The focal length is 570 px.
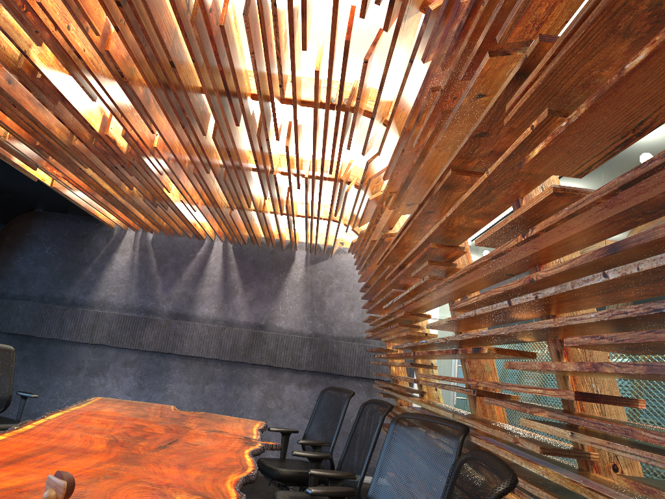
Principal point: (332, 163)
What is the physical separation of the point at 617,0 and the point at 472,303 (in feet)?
5.12

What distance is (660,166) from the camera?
1.15 m

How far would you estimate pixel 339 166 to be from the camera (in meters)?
4.63

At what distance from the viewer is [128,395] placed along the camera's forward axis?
25.5 feet

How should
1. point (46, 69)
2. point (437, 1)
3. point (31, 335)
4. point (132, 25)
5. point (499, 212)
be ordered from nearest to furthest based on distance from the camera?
point (437, 1) < point (499, 212) < point (132, 25) < point (46, 69) < point (31, 335)

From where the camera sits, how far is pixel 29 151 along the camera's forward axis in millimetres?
5348

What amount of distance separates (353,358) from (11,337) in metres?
4.79

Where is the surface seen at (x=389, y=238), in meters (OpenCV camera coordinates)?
(0.47, 0.60, 4.62)

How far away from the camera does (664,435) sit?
4.07ft

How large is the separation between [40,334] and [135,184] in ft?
11.9

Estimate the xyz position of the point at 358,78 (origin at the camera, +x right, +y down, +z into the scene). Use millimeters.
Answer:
(208, -673, 4504)

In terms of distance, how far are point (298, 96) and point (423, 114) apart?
947 millimetres

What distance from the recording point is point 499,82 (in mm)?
2178

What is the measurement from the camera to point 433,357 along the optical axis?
3662 mm

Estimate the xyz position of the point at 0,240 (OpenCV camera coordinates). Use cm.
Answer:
(-489, 112, 839)

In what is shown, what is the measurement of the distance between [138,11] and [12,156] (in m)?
3.61

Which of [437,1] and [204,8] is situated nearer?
[437,1]

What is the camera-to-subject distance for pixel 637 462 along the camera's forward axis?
1.99 meters

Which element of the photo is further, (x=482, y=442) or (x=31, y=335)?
(x=31, y=335)

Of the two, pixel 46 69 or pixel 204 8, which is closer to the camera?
pixel 204 8

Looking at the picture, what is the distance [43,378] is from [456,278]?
723 centimetres

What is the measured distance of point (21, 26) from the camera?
119 inches

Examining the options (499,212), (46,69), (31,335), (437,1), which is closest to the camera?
(437,1)
